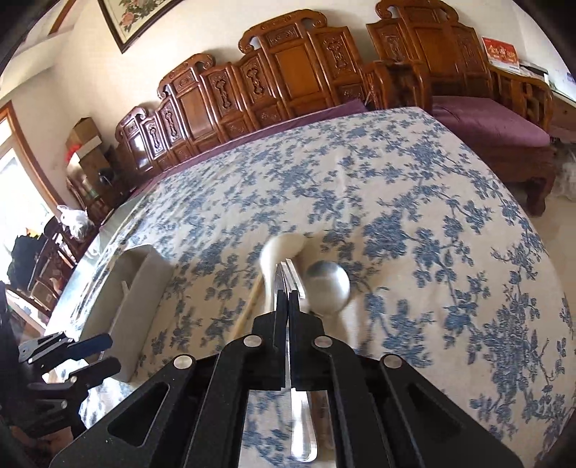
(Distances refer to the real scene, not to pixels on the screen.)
- range pixel <356, 255> to pixel <179, 122>: 158.4 centimetres
- distance camera to pixel <207, 294>: 25.3 centimetres
- closer: pixel <390, 359> or pixel <182, 279>: pixel <390, 359>
- pixel <179, 122> vs pixel <447, 181> nearer: pixel <447, 181>
- relative depth pixel <216, 235> wrt pixel <356, 255>: 11.9 centimetres
